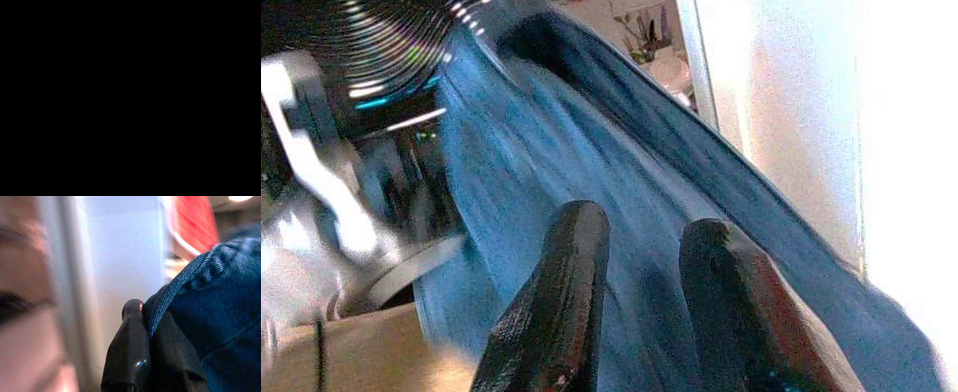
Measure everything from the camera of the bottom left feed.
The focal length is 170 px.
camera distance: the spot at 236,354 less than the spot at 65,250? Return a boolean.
true
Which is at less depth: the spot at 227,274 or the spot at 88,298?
spot at 227,274
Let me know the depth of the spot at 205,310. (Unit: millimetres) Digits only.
92
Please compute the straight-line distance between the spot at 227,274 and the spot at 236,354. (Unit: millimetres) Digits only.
47
